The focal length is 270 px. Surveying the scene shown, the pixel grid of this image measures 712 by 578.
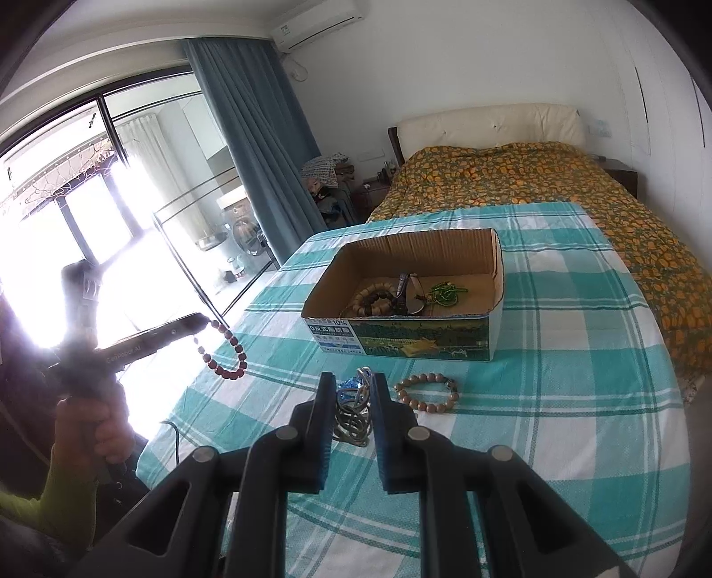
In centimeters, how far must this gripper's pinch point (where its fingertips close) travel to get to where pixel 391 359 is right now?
27.3

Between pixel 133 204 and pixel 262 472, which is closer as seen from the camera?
pixel 262 472

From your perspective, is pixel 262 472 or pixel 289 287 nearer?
pixel 262 472

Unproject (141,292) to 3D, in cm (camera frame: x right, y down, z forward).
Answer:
(-229.3, -16.8, 235.4)

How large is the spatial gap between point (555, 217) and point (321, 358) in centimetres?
63.0

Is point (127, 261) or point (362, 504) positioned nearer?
point (362, 504)

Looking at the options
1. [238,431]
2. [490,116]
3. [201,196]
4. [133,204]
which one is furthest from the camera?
[201,196]

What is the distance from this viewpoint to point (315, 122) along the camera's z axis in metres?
2.288

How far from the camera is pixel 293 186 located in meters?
1.908

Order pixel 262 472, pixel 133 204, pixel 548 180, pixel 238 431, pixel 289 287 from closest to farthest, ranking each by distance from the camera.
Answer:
pixel 262 472, pixel 238 431, pixel 289 287, pixel 548 180, pixel 133 204

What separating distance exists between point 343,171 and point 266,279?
1.242 m

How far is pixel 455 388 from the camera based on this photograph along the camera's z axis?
0.308 metres

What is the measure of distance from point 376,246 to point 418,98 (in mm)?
2190

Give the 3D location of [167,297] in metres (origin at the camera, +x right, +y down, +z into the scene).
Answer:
(-2.064, -0.113, 2.581)

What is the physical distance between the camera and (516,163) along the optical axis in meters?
1.507

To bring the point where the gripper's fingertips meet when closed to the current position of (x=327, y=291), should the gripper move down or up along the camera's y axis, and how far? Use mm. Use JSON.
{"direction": "up", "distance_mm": 65}

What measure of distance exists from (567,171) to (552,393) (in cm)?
195.1

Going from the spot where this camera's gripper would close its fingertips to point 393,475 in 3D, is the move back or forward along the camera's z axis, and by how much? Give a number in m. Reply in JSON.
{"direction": "back", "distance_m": 0.065}

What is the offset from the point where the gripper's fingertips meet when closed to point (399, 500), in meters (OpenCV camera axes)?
(0.050, 0.166, 0.103)

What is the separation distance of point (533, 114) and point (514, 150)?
0.416m

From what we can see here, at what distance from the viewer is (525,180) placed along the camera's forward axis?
138.9 centimetres

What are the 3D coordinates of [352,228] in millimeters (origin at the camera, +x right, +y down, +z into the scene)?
(4, -255, 859)

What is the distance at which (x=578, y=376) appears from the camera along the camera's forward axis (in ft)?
0.794

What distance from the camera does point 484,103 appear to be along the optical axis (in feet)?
5.242

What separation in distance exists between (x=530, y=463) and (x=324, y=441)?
26.1 cm

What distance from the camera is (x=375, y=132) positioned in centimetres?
217.6

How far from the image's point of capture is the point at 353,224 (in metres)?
2.559
